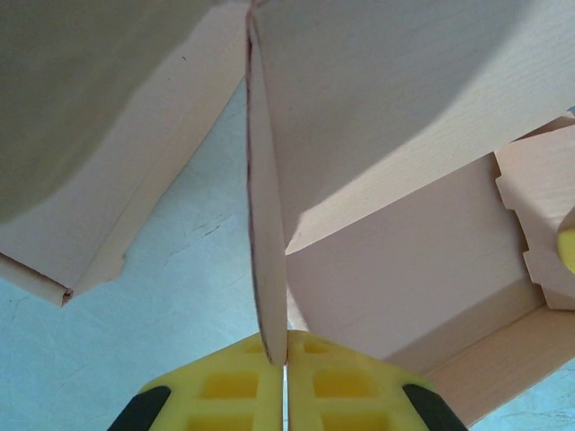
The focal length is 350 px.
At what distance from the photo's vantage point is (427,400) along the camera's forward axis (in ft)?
0.193

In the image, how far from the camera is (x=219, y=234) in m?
0.171

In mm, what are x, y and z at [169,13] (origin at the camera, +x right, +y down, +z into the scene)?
(-39, -70, 120)

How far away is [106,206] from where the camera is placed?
0.122m

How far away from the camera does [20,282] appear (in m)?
0.120

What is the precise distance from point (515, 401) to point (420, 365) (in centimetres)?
7.2

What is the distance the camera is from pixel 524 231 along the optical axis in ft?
0.618

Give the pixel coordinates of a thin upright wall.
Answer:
(266, 270)

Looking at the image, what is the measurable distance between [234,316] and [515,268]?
6.25 inches

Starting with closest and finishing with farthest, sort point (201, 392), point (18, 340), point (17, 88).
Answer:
point (201, 392) → point (17, 88) → point (18, 340)

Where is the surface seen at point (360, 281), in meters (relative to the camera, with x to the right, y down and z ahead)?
(0.040, 0.033, 0.181)

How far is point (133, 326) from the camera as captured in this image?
6.62 inches

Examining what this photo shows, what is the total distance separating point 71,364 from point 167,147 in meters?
0.118

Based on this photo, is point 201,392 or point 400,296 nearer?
point 201,392

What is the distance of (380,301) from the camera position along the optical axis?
0.604 ft

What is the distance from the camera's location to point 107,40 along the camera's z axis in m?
0.117

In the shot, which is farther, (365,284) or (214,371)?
(365,284)

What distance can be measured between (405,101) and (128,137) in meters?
0.090
